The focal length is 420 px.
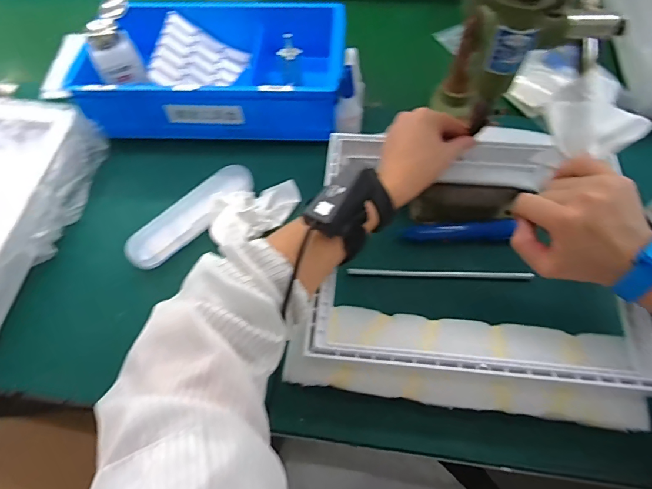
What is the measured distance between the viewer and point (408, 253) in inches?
19.66

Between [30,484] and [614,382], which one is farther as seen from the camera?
[30,484]

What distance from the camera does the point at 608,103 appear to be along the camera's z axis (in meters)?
0.38

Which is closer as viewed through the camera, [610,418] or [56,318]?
[610,418]

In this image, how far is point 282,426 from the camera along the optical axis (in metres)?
0.41

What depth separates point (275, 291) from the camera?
13.15 inches

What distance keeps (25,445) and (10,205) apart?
321mm

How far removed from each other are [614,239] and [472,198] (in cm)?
17.9

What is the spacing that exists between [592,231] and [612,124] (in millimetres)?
110

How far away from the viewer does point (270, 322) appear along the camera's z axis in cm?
32.4

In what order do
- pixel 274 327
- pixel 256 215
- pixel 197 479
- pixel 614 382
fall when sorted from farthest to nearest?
pixel 256 215 → pixel 614 382 → pixel 274 327 → pixel 197 479

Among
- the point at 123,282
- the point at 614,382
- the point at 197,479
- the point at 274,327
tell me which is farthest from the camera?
the point at 123,282

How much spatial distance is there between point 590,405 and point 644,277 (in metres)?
0.13

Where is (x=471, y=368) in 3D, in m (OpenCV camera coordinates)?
(0.130, 0.111, 0.375)

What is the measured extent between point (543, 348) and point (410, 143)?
243 mm

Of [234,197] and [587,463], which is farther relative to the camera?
[234,197]

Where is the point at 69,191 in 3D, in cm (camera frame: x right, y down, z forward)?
(-32.9, -6.8, 52.9)

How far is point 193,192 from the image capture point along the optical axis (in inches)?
20.80

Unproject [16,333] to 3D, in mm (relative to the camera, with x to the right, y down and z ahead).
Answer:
(-369, 106, 491)

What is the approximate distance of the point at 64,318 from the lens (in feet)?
1.72

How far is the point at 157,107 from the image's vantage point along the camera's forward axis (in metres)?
0.54

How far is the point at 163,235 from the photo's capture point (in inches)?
20.26

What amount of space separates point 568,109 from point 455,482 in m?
0.45
